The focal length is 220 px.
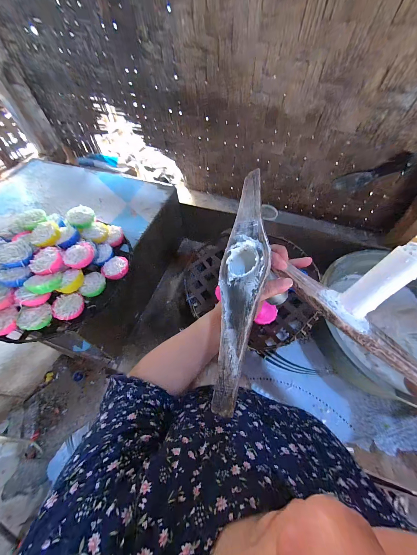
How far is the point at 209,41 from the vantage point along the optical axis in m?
0.538

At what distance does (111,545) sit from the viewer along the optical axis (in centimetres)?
14.6

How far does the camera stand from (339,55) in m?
0.469

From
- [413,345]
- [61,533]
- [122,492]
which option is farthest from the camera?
[413,345]

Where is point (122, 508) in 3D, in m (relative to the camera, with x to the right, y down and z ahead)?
(-0.065, 0.175, 0.164)

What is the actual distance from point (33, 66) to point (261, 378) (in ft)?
4.270

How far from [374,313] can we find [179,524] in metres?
0.709

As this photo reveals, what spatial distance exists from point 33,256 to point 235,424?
1.615ft

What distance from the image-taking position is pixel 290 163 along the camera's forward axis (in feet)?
2.314

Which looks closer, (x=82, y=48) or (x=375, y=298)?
(x=375, y=298)

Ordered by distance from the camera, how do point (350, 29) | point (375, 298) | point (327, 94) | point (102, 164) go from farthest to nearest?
1. point (102, 164)
2. point (327, 94)
3. point (350, 29)
4. point (375, 298)

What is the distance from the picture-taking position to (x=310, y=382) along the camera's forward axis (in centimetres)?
60.8

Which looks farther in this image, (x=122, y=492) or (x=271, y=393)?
(x=271, y=393)

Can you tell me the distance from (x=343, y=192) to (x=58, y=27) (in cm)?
101.9

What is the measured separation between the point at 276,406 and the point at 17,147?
53.16 inches

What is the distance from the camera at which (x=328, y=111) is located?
55.6cm

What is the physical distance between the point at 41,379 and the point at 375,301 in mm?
1661

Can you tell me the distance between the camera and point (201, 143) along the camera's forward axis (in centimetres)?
77.0

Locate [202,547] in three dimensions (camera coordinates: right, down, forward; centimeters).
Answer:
(-0.4, 19.2, 15.4)

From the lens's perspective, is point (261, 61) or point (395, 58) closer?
point (395, 58)

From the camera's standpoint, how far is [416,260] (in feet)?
0.667

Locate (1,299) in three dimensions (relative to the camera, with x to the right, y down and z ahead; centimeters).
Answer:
(-40.4, 4.3, 42.3)

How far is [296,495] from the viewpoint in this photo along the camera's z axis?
20.5cm
